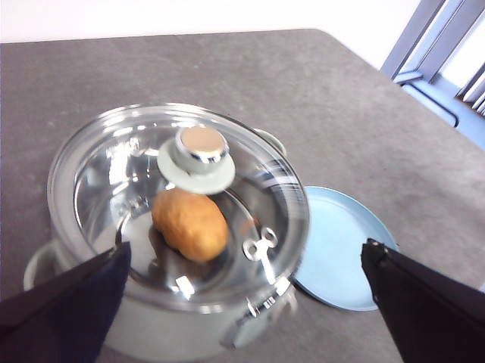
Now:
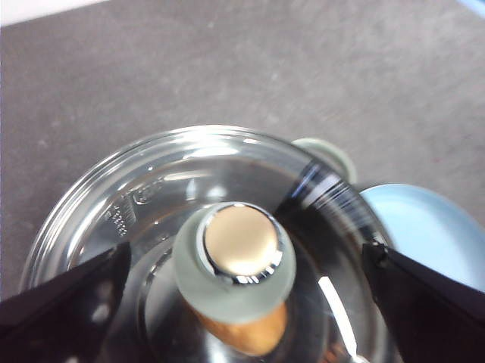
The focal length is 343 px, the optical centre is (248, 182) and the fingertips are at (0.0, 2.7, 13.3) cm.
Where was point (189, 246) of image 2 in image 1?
[169, 151]
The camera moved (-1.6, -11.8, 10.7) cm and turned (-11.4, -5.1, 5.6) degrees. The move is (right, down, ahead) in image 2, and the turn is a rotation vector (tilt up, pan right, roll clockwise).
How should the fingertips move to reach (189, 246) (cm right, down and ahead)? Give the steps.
In image 1: (169, 151)
Lens distortion: small
Without the rotation = (169, 151) rotated by (11.4, 5.1, -5.6) degrees = (192, 88)
Disparity in y = 88 - 246 = -158 px
Pixels from centre = 88 - 182 = -94 px
Depth = (focal length · move down - pixels from centre · move ahead) / disparity = (343 · (-11.8) - (-94) · 10.7) / (-158) = (-4047.4 - (-1005.8)) / (-158) = -3041.6 / (-158) = 19.3 cm
Right of the camera = (x - centre x) · depth / focal length = (189 - 248) · 19.3 / 343 = -3.3 cm
Down from the camera = (y - centre y) · depth / focal length = (246 - 182) · 19.3 / 343 = 3.6 cm
Offset = (right, down, depth) - fingertips = (-3.3, 3.6, 19.3) - (0.0, 2.7, 13.3) = (-3.3, 0.9, 6.0) cm
Between the fingers? no
